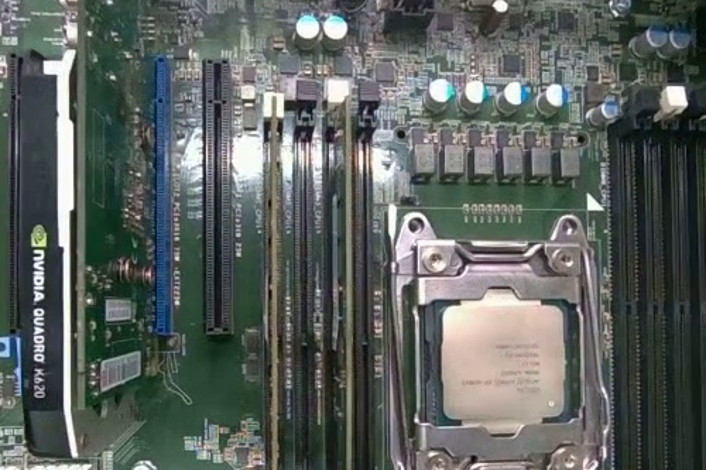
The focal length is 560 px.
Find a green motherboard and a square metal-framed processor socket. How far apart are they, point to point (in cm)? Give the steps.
Green motherboard: at (213, 428), depth ≈ 18.8 cm
Square metal-framed processor socket: at (503, 357), depth ≈ 19.0 cm
Difference across the image ≈ 10.1 cm
Depth difference = 19.0 - 18.8 = 0.2 cm
Straight-line distance = sqrt(difference across the image^2 + depth difference^2) = sqrt(10.1^2 + 0.2^2) = 10.1 cm
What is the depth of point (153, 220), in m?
0.173
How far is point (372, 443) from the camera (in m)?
0.190
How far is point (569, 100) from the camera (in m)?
0.201
